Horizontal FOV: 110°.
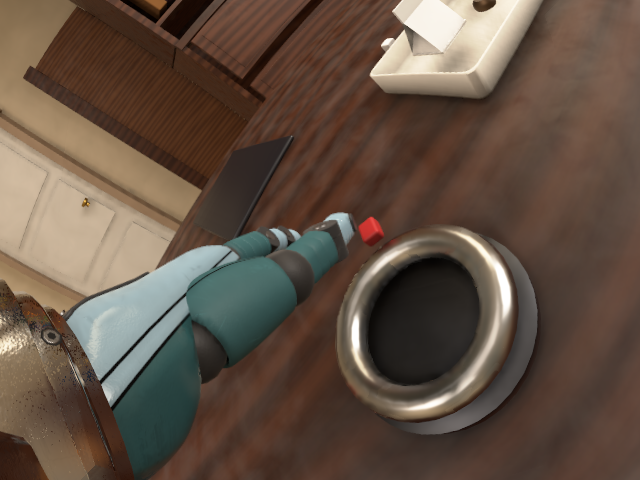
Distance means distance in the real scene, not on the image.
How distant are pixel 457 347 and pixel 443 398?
0.109 feet

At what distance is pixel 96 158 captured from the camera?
1.97 meters

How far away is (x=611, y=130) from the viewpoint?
0.440 ft

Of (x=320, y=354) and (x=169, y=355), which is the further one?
(x=320, y=354)

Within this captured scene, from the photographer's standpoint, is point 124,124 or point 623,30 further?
point 124,124

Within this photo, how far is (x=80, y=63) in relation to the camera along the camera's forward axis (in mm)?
1597

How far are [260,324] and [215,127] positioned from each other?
2.40m

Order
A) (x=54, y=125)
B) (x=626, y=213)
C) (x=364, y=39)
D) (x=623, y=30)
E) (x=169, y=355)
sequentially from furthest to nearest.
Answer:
(x=54, y=125) → (x=364, y=39) → (x=623, y=30) → (x=626, y=213) → (x=169, y=355)

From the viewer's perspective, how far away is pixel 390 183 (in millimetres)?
260

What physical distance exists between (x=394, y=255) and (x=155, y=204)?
2.50 m

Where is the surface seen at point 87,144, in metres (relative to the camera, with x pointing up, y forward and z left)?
(0.681, 1.901, 1.659)

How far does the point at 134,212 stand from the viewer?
84.55 inches

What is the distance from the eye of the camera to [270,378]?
25.5 centimetres

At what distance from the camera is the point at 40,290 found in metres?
2.05

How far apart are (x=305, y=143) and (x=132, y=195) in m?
2.18

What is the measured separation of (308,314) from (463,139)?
0.590 ft

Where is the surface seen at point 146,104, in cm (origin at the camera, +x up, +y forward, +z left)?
(92.6, 193.0, 118.6)

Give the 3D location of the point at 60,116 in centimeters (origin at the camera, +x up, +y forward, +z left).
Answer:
(87.1, 172.8, 182.9)

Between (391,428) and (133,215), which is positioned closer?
(391,428)

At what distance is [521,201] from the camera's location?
16.8cm

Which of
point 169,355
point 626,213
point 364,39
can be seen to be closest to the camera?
point 169,355

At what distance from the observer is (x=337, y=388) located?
20.3 cm

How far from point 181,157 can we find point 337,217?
7.704 ft
